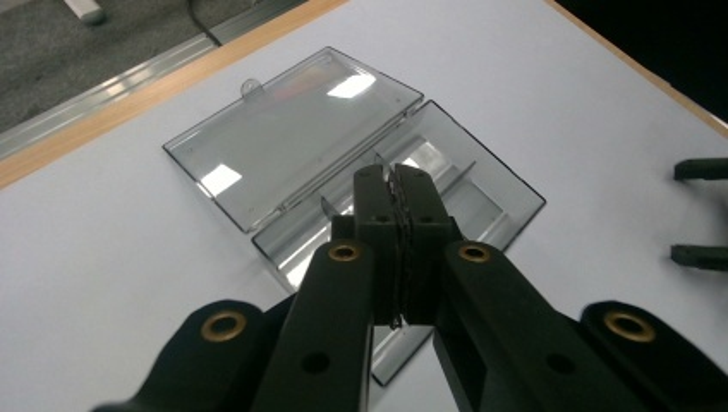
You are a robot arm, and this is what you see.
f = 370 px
the surface at (x=552, y=268) camera distance	0.311 m.
farther of the surface at (x=553, y=16) and the surface at (x=299, y=278)	The surface at (x=553, y=16).
nearest to cam (the surface at (x=394, y=339)|the surface at (x=454, y=155))	The surface at (x=394, y=339).
distance the surface at (x=299, y=278) to the surface at (x=552, y=268)	0.208 m.
camera-nearest of the surface at (x=42, y=141) and the surface at (x=52, y=59)	The surface at (x=42, y=141).
est. distance the surface at (x=553, y=16) to the surface at (x=52, y=59)	1.321 m.
